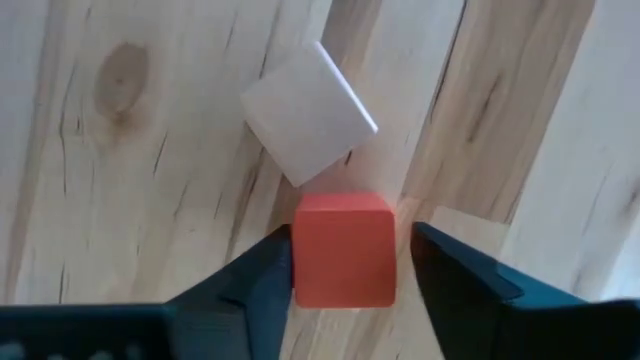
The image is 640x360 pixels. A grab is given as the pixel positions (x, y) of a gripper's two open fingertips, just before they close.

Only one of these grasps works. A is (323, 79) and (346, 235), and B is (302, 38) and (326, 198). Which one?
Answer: B

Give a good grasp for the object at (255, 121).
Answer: [[249, 164], [373, 75]]

